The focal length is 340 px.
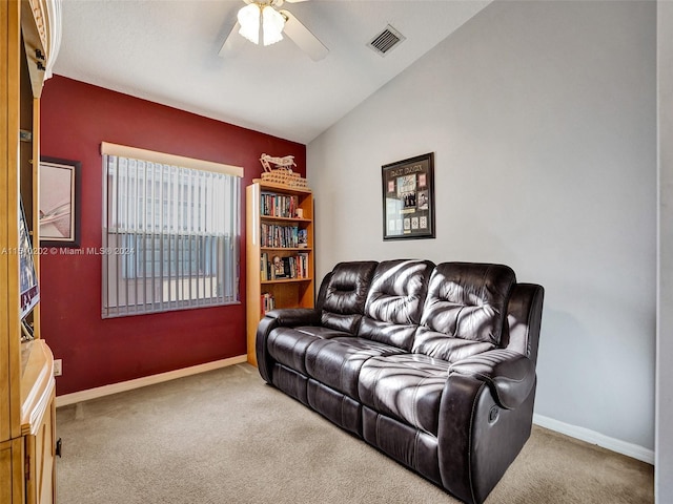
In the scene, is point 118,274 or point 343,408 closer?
point 343,408

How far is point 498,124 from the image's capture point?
2.47 m

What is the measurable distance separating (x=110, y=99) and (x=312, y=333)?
2558mm

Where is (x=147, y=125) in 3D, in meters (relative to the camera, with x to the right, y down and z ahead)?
(-1.67, -1.12, 2.98)

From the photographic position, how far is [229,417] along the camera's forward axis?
2316 mm

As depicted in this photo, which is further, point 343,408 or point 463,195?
point 463,195

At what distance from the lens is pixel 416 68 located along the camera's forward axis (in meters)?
2.97

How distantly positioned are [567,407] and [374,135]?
8.80 ft

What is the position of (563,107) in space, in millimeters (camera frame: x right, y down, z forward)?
(1455, -928, 2160)

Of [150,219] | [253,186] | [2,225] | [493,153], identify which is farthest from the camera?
[253,186]

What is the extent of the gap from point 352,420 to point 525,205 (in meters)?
1.82

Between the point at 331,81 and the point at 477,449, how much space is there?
298 cm

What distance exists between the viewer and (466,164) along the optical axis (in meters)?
2.64

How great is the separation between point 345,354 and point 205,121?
267cm

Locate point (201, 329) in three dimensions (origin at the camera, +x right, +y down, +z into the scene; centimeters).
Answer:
(-132, 75, 328)

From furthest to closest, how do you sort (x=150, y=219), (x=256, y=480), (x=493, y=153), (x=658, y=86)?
(x=150, y=219) > (x=493, y=153) > (x=256, y=480) > (x=658, y=86)

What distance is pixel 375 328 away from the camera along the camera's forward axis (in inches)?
102

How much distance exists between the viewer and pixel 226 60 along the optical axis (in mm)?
2619

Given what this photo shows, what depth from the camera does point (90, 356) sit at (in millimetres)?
2674

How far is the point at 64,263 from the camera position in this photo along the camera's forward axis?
2564 mm

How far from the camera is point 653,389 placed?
72.0 inches

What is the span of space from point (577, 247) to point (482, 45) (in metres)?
1.65
